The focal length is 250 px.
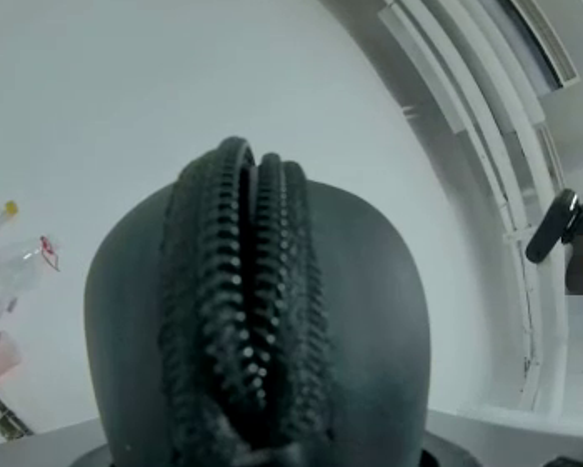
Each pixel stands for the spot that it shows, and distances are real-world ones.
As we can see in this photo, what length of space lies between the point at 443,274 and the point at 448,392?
0.64 m

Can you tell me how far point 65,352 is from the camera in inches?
13.99

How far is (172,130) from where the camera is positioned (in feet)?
2.00

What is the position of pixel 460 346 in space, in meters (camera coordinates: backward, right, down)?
(-1.203, 0.980, 0.604)

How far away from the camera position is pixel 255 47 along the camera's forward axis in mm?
872

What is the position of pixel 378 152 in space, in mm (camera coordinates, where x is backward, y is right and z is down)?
(-1112, 392, -369)

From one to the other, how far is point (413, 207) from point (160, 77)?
1.14m

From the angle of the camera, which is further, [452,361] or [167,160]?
[452,361]

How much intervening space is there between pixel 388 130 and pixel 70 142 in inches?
50.51

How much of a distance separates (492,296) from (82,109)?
97.81 inches

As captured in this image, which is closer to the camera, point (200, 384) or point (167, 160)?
point (200, 384)

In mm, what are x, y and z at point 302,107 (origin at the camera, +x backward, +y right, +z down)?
(-906, 43, -467)

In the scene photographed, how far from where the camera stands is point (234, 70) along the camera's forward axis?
0.78 meters

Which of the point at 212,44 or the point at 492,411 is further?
the point at 492,411

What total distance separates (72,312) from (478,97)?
1860 millimetres

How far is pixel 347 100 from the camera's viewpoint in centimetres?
108.7

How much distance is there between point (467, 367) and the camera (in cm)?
122.6

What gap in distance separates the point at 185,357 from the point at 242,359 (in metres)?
0.02

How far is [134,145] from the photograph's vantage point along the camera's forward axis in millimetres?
545

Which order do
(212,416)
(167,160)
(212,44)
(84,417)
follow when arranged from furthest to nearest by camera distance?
(212,44), (167,160), (84,417), (212,416)

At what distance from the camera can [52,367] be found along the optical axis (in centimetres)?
33.1

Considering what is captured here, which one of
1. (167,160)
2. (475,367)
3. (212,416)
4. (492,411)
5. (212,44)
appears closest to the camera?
(212,416)

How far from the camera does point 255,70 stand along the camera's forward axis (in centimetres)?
83.4
